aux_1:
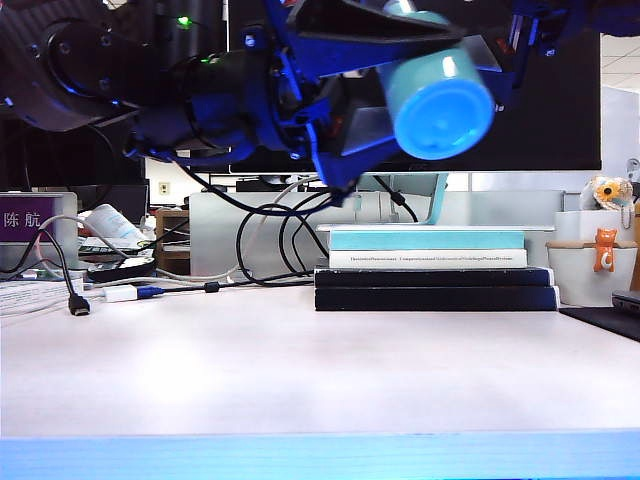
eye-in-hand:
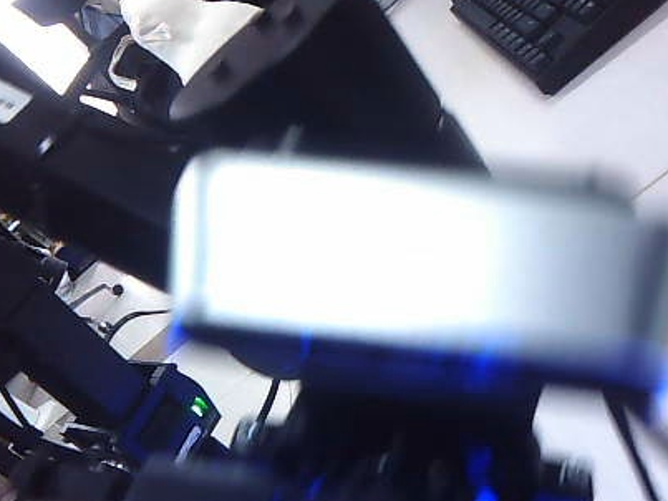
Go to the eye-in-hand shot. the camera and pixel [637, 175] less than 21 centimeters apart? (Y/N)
N
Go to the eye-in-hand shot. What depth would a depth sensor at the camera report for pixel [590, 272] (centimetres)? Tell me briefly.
It's 10.0 centimeters away.
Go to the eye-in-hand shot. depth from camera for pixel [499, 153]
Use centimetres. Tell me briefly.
It's 67.1 centimeters away.
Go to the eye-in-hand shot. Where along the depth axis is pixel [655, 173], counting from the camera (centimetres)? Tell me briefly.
I'd say 49.7 centimeters.
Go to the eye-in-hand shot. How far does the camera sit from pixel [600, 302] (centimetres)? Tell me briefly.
9.9 centimeters from the camera.
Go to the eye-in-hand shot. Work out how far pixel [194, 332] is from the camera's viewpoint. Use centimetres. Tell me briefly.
10.8 centimeters, roughly.
